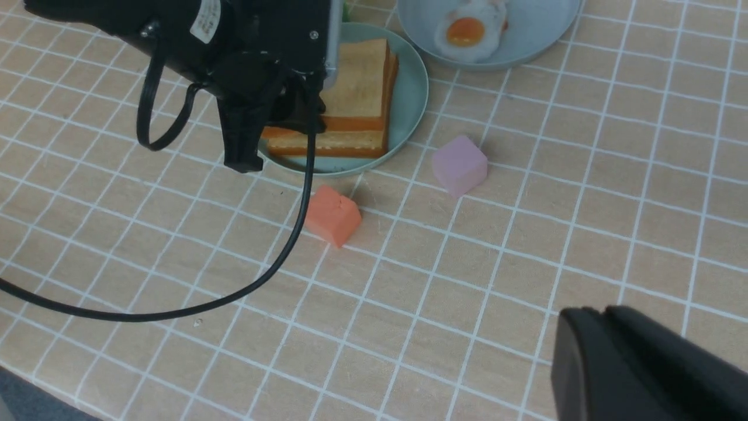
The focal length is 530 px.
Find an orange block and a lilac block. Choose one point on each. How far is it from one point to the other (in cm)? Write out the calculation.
Orange block: at (333, 215), depth ≈ 44.6 cm
Lilac block: at (460, 161), depth ≈ 45.1 cm
Gap in the image plane ≈ 11.7 cm
Depth gap = 45.1 − 44.6 = 0.5 cm
Straight-line distance = √(gap in the image plane² + depth gap²) = √(11.7² + 0.5²) = 11.7 cm
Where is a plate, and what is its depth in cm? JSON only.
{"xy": [411, 83], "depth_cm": 52.9}
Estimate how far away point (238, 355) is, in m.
0.438
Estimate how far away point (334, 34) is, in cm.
37.0
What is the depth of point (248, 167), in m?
0.397
